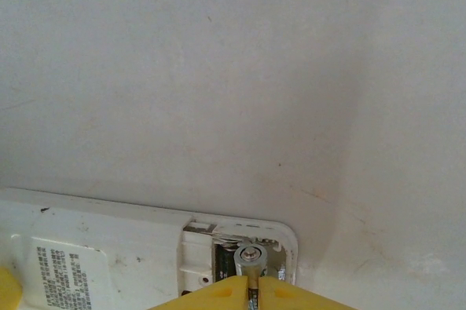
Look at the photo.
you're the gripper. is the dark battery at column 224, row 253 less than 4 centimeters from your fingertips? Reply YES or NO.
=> YES.
